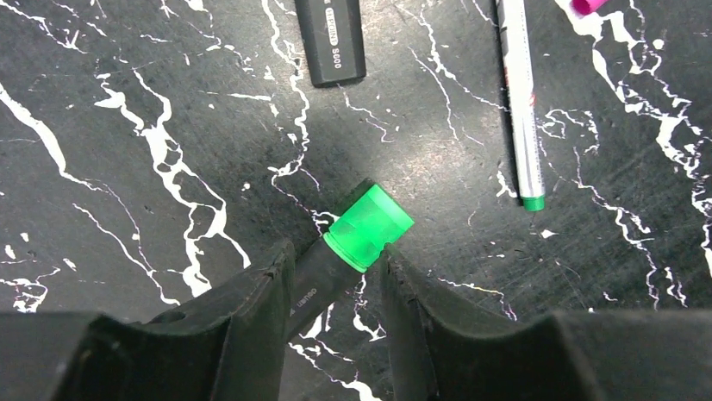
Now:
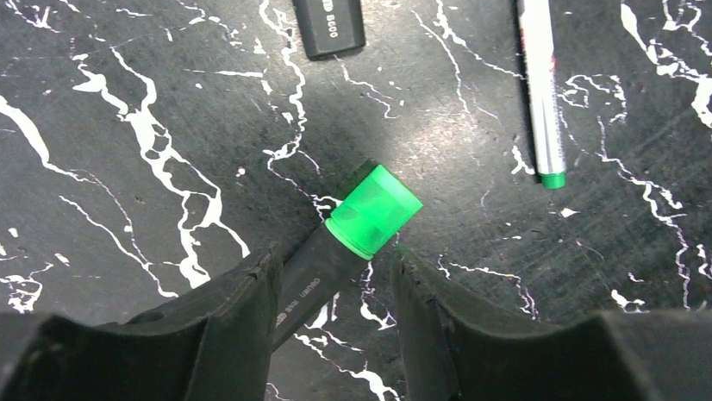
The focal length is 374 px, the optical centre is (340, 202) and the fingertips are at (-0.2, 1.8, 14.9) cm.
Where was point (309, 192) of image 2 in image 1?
[308, 207]
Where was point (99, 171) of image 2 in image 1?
[112, 181]
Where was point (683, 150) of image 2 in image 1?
[650, 180]
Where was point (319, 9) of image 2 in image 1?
[325, 42]
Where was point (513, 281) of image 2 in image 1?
[497, 297]
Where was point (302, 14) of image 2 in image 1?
[310, 46]
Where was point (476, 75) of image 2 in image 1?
[464, 106]
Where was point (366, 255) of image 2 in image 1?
[361, 268]
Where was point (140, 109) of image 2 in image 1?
[155, 126]
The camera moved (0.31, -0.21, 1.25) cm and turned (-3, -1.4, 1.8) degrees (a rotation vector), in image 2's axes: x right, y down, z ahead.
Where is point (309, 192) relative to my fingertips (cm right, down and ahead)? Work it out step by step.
Same point in image 1: (308, 207)
Lens distortion: small
Corrected for the turn = (308, 207) rotated by (3, 1.4, -1.8) degrees = (317, 188)
Shift in x = 317 - 309 = 8 px, too small to triangulate
Depth by eye ≈ 16.8 cm
Right of the camera = (x - centre x) · depth / focal length = (309 - 340) · 16.8 / 374 = -1.4 cm
Down from the camera = (y - centre y) · depth / focal length = (192 - 202) · 16.8 / 374 = -0.4 cm
From the fingertips = (right, down, depth) - fingertips = (-1.4, -0.4, 16.8) - (-0.2, 1.8, 14.9) = (-1.2, -2.2, 1.9) cm
Between the fingers? no
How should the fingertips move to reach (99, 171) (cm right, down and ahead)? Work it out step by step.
Same point in image 1: (112, 181)
Lens distortion: small
Corrected for the turn = (112, 181) rotated by (3, 1.4, -1.8) degrees = (123, 169)
Shift in x = 123 - 99 = 24 px
Pixels from centre = 123 - 340 = -217 px
Depth = (focal length · move right - pixels from centre · move ahead) / shift = (374 · 0.31 - (-217) · 1.25) / 24 = (115.94 - (-271.25)) / 24 = 387.19 / 24 = 16.1 cm
Right of the camera = (x - centre x) · depth / focal length = (99 - 340) · 16.1 / 374 = -10.4 cm
Down from the camera = (y - centre y) · depth / focal length = (171 - 202) · 16.1 / 374 = -1.3 cm
From the fingertips = (right, down, depth) - fingertips = (-10.4, -1.3, 16.1) - (-0.2, 1.8, 14.9) = (-10.2, -3.1, 1.2) cm
Between the fingers? no
